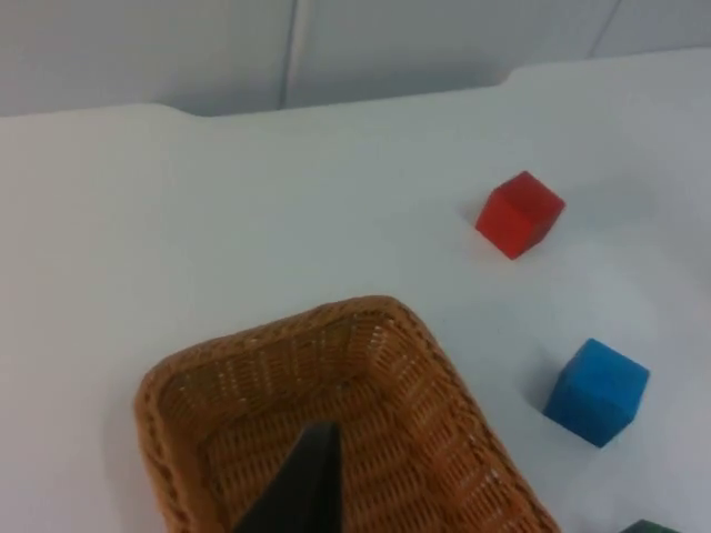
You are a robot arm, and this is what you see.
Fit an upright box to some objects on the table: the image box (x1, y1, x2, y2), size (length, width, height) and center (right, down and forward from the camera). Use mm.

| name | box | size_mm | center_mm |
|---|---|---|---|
| blue cube | [544, 339, 649, 447] | [54, 51, 48] | [175, 95, 506] |
| red cube | [475, 171, 565, 260] | [55, 47, 49] | [146, -41, 610] |

